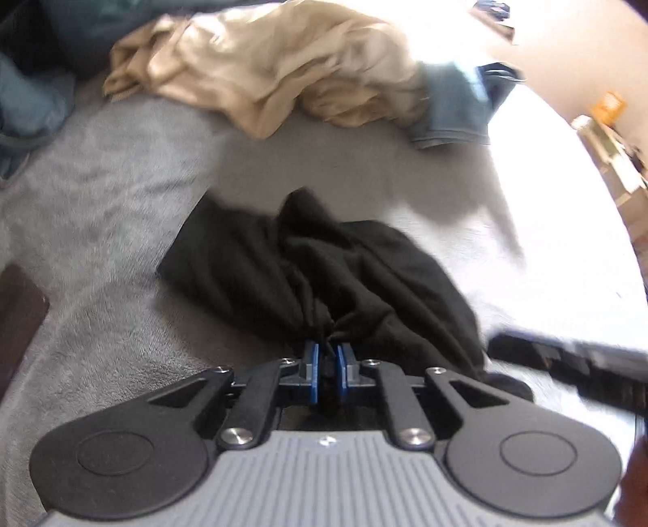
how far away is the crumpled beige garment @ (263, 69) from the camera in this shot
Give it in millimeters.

286 mm

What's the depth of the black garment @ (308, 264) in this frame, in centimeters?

19.4 cm

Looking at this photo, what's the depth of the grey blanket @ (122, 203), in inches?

8.9 in

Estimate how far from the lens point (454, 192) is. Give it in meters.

0.354 m

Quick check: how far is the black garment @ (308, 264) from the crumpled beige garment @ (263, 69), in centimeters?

26.3 cm

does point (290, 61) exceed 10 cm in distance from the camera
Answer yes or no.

yes

